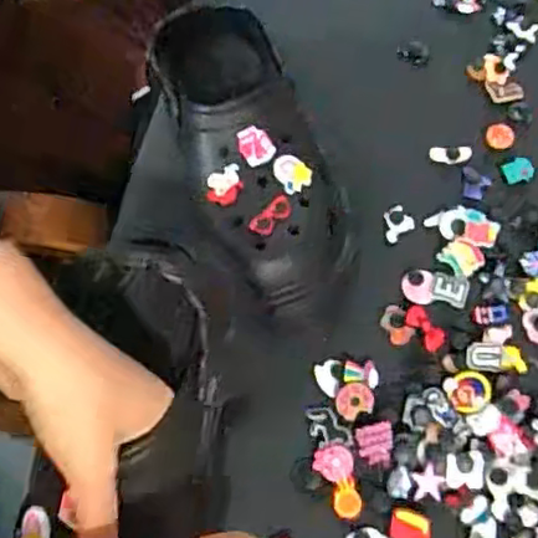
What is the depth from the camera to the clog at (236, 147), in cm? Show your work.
Edges: (178, 8), (319, 325)
Physical span parallel to the image plane ≈ 24.7 cm
Span in pixels = √((319 - 178)² + (325 - 8)²) = 347 px
Focal length ≈ 740 px
Distance from the camera = focal length × physical span / span in pixels = 740 × 24.7 / 347 = 52.7 cm
